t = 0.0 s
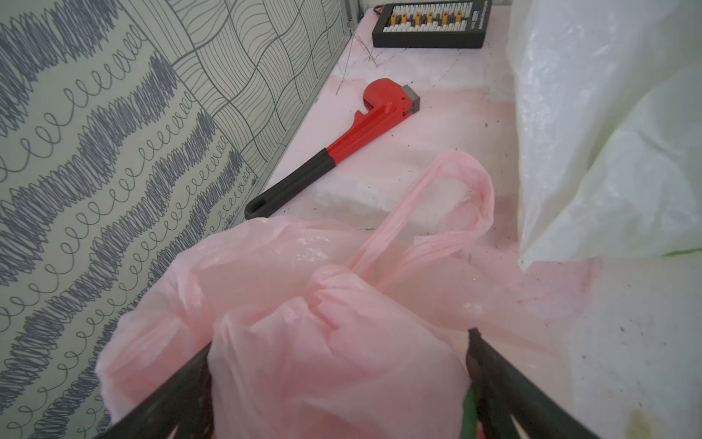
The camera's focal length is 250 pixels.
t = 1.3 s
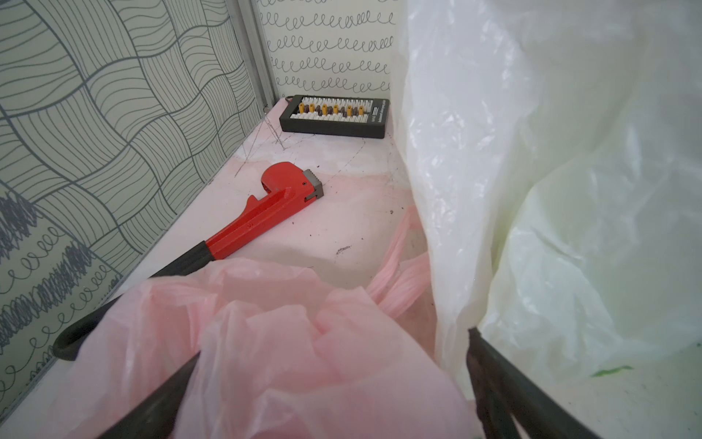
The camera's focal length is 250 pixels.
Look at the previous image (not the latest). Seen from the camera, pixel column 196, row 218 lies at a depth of 0.281 meters.
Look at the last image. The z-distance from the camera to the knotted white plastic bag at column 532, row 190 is 0.100 meters.
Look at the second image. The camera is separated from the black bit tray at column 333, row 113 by 0.329 meters.
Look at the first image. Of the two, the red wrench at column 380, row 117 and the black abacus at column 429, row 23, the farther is the black abacus.
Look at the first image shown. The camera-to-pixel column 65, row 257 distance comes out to 0.189 meters.
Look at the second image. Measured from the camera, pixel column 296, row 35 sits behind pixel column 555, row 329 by 0.277 meters.
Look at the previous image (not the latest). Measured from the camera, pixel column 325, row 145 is 0.288 meters away.
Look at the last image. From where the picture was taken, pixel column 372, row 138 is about 0.320 meters away.
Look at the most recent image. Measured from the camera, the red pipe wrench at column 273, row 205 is 0.232 meters away.
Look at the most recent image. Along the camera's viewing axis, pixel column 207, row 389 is 0.079 meters out.
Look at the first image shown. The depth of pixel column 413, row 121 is 0.277 meters.
